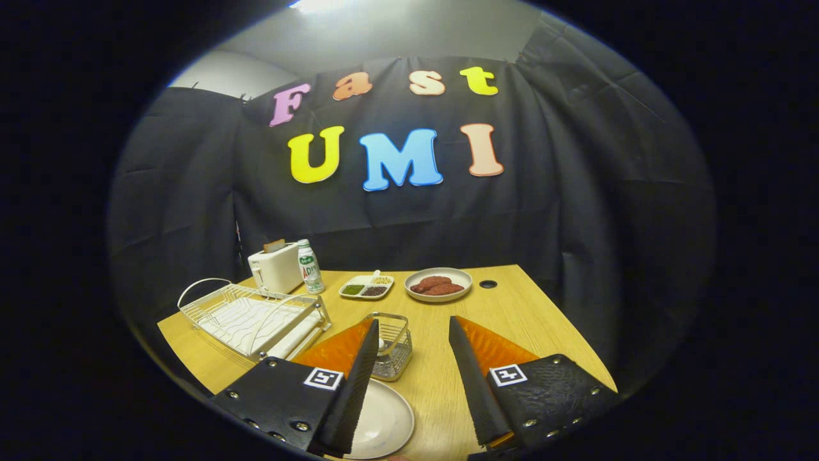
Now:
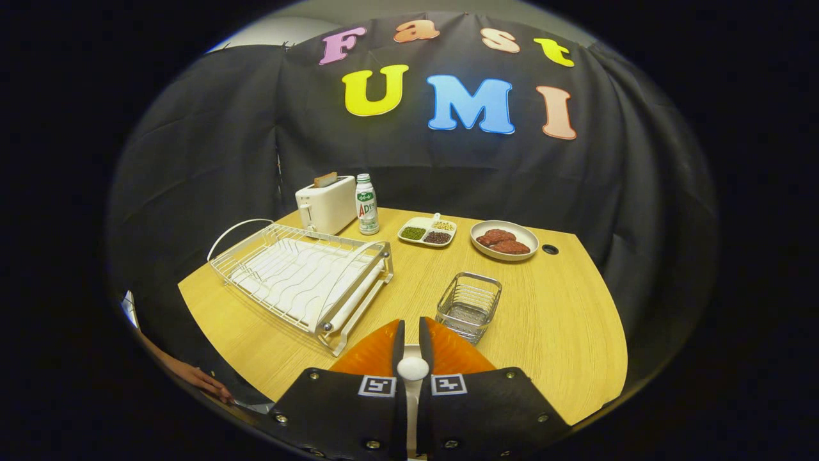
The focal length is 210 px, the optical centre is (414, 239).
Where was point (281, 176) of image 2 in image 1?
[241, 243]
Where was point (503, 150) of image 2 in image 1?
[436, 199]
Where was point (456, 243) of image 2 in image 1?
[392, 294]
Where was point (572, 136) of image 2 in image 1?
[499, 170]
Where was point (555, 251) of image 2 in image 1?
[494, 284]
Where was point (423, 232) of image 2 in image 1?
[362, 287]
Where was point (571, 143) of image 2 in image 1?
[499, 177]
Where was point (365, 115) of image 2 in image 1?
[308, 182]
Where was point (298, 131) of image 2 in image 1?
[254, 198]
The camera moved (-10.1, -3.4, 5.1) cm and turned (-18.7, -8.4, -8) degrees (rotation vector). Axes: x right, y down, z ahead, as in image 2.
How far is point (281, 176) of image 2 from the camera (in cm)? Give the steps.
In image 1: (241, 243)
Lens distortion: too large to triangulate
Depth ≈ 89.5 cm
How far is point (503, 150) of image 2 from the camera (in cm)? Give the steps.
In image 1: (436, 199)
Lens distortion: too large to triangulate
Depth ≈ 68.1 cm
